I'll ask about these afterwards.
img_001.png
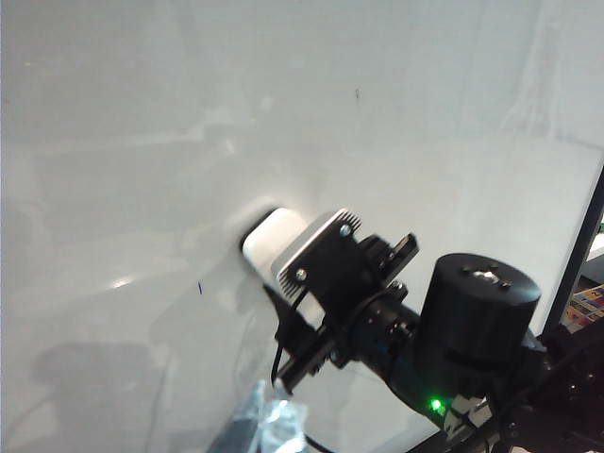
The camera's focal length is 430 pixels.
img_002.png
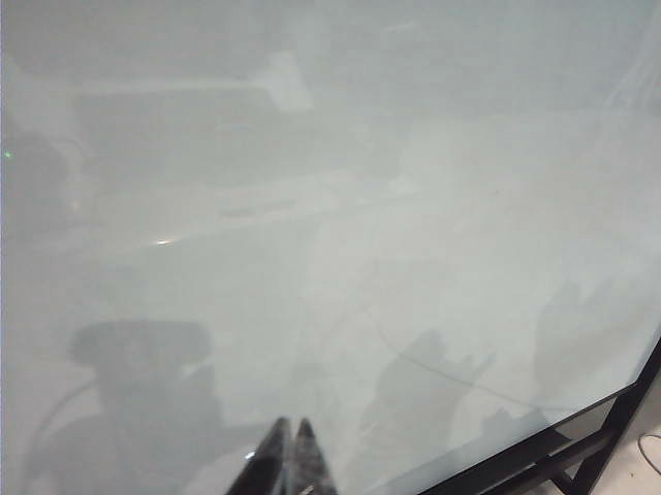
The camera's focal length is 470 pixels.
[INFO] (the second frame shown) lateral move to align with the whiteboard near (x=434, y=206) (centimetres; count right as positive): 8.3
